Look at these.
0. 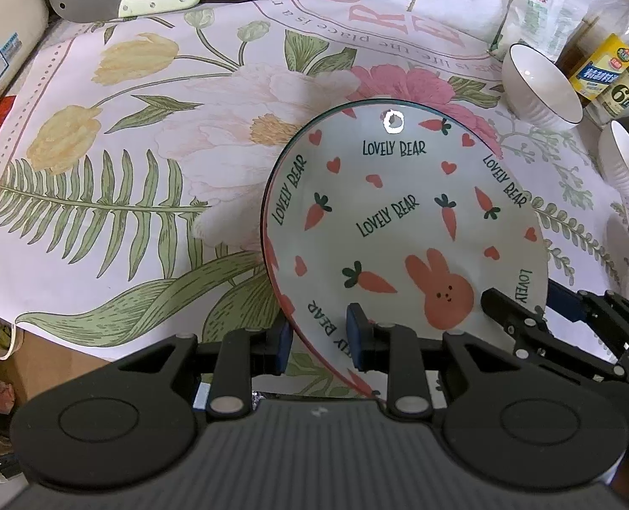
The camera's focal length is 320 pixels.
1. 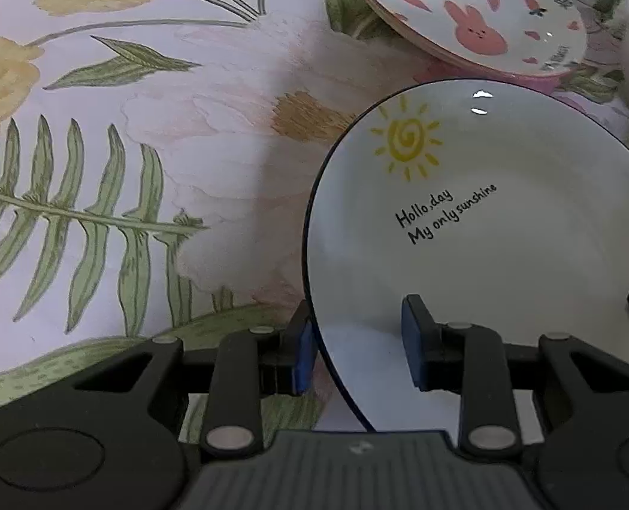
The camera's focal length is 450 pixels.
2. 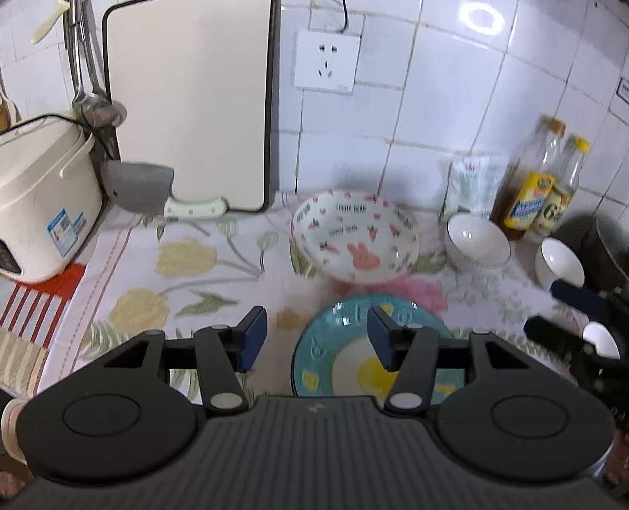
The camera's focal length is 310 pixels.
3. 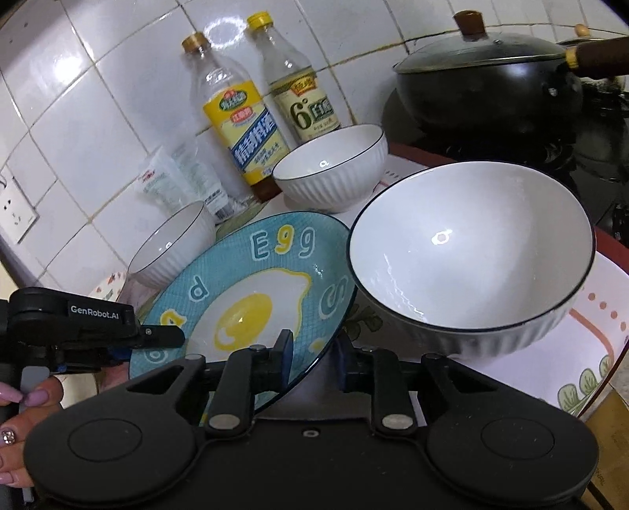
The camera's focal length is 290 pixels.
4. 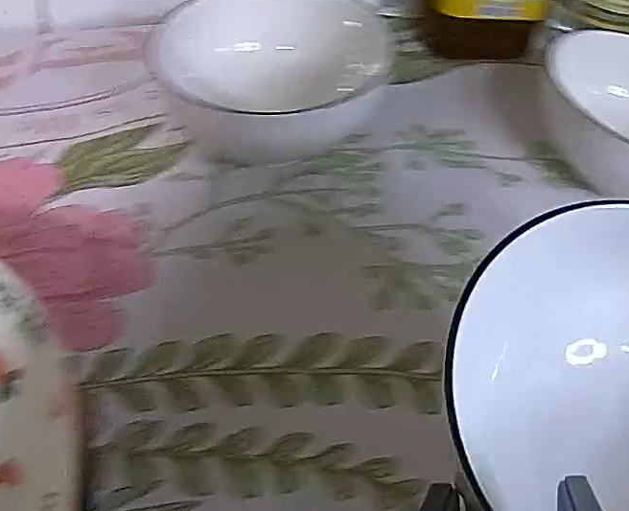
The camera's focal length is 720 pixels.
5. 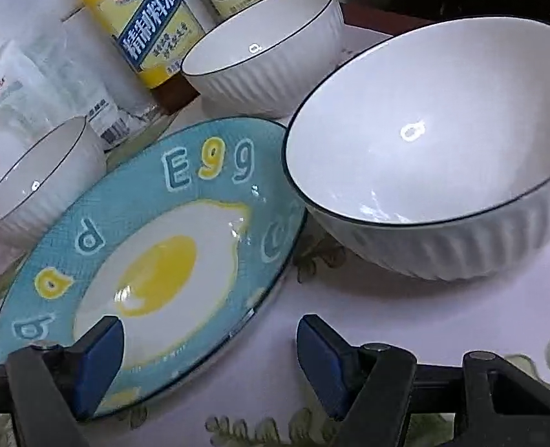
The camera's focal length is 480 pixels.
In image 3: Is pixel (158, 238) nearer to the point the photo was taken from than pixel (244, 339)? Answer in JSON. {"value": false}
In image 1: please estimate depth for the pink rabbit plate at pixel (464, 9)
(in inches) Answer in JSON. {"value_in": 11.1}
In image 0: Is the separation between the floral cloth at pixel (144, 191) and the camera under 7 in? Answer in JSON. {"value": false}
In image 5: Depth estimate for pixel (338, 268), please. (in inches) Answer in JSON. {"value_in": 8.0}
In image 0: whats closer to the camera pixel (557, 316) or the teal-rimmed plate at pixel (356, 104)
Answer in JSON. {"value": "teal-rimmed plate at pixel (356, 104)"}
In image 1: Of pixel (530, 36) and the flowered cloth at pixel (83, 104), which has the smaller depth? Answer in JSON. {"value": "flowered cloth at pixel (83, 104)"}
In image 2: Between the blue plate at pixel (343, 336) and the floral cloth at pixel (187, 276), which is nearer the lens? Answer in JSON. {"value": "blue plate"}
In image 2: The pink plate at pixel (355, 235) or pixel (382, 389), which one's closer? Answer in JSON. {"value": "pixel (382, 389)"}
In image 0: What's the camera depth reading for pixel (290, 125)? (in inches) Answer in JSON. {"value_in": 9.6}
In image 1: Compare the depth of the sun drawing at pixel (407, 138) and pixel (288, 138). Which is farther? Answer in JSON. {"value": "pixel (288, 138)"}
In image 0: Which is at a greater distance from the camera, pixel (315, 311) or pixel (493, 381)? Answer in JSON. {"value": "pixel (315, 311)"}
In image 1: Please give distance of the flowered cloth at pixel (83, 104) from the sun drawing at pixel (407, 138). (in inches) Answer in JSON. {"value_in": 6.7}
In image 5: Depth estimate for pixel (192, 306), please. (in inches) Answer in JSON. {"value_in": 8.8}
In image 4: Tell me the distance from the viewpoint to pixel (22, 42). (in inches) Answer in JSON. {"value_in": 17.5}
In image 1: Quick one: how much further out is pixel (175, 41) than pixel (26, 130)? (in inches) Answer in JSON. {"value_in": 1.4}
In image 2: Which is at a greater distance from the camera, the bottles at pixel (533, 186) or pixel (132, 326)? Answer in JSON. {"value": "bottles at pixel (533, 186)"}
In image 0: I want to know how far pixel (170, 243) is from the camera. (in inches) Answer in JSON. {"value_in": 8.2}
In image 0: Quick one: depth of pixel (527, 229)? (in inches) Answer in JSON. {"value_in": 7.5}
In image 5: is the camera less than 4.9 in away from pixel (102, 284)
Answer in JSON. {"value": false}
